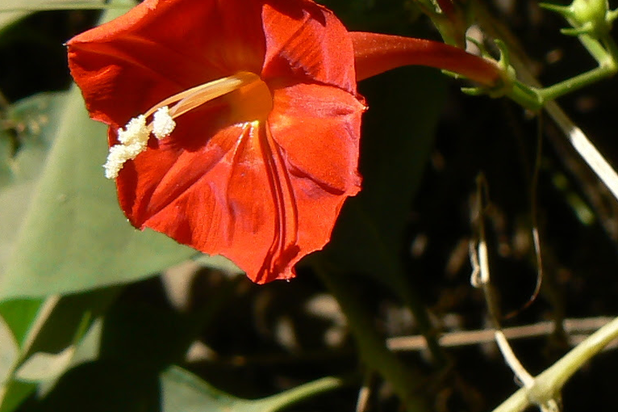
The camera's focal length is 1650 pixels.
distance from camera to the red flower tube at (240, 109)? (in cm) A rough figure will do. Answer in JSON.
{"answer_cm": 13}
the depth at the stamen filament at (165, 119)? (in cm) A rough figure will do. Answer in JSON.
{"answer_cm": 12}
Can you measure the spot at pixel (598, 397) to the stamen filament at (165, 119)? (in cm) A rough figure will do. Answer in JSON.
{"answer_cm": 9}
Looking at this photo, is the spot at pixel (123, 74) farther from the camera than the spot at pixel (144, 339)? Answer in JSON.
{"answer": false}
7 cm — is the spot at pixel (73, 219) closer than that to the camera? Answer in JSON.
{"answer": false}
Camera distance of the spot at pixel (598, 397)? (in cm) A rough figure will do. Answer in JSON.
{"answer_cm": 19}
